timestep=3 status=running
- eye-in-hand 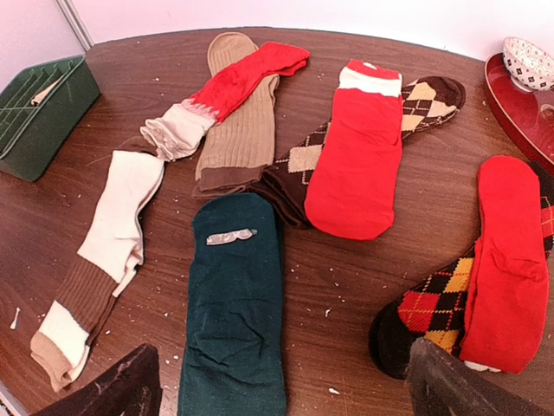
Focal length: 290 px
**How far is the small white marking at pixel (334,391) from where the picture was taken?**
20.4 centimeters

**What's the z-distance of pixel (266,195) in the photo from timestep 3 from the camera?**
27.6 centimeters

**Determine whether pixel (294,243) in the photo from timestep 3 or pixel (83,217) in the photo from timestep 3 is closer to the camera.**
pixel (294,243) in the photo from timestep 3

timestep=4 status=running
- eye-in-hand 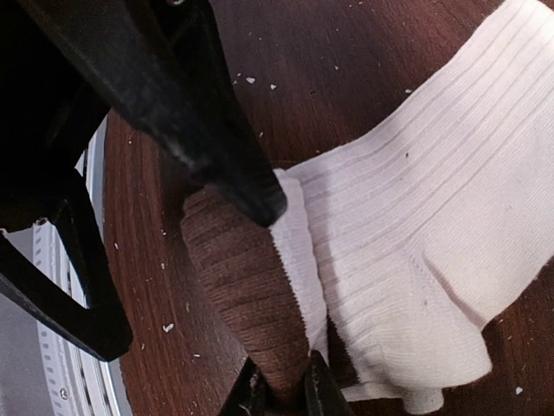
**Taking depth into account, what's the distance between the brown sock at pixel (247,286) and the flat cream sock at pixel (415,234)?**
5.7 centimeters

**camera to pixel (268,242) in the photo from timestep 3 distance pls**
26.0 centimeters

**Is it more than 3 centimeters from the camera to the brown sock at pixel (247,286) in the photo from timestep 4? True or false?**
true

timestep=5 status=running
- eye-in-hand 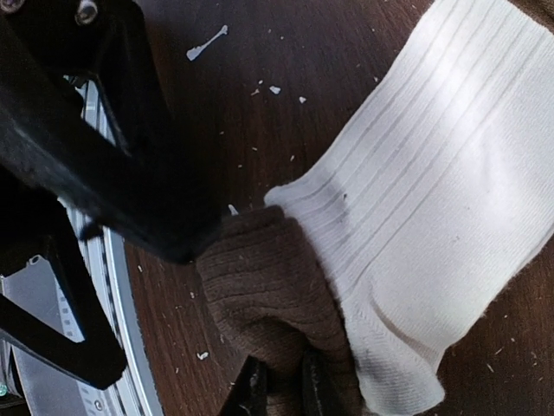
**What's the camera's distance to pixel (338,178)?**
10.4 centimeters

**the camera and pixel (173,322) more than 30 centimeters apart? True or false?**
false

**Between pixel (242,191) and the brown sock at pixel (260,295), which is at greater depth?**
pixel (242,191)

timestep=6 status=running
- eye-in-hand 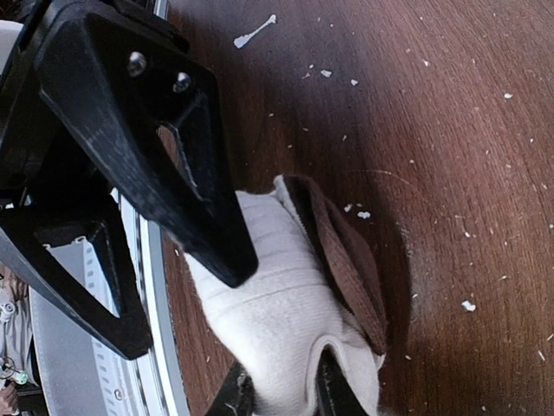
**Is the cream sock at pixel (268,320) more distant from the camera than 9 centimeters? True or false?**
false

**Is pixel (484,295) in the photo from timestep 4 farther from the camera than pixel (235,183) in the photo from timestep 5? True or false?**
false

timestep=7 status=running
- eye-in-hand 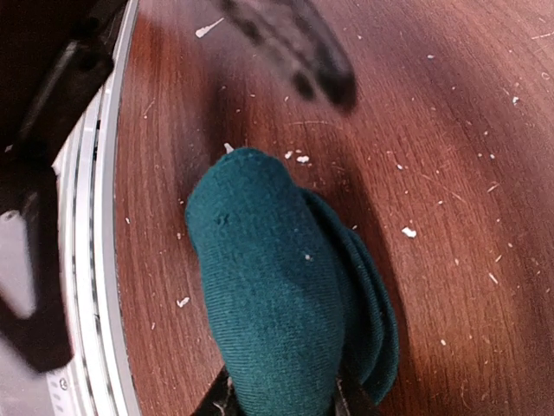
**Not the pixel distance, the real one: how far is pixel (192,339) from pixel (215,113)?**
11.0 centimeters

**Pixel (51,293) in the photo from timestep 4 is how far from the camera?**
6.3 centimeters

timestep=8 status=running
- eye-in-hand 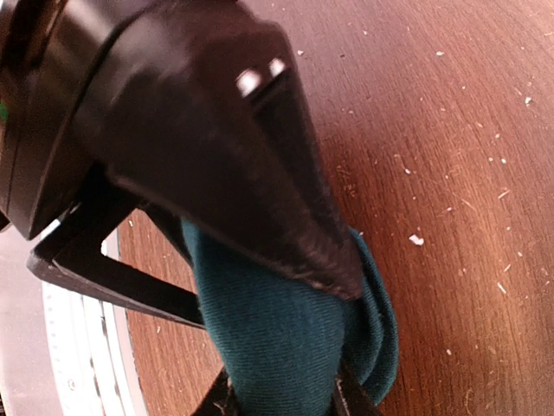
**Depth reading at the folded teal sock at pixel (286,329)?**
6.1 centimeters

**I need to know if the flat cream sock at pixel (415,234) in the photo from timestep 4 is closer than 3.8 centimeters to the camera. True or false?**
false

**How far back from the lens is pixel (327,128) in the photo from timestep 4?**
11.7 centimeters

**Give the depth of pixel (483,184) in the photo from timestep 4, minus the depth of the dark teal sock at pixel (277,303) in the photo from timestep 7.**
2.2 centimeters

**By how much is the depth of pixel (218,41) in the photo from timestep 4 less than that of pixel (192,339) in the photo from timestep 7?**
4.7 centimeters

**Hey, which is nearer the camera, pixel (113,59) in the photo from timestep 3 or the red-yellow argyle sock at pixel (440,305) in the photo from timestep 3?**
the red-yellow argyle sock at pixel (440,305) in the photo from timestep 3

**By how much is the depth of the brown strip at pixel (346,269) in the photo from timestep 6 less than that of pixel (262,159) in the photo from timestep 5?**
3.8 centimeters

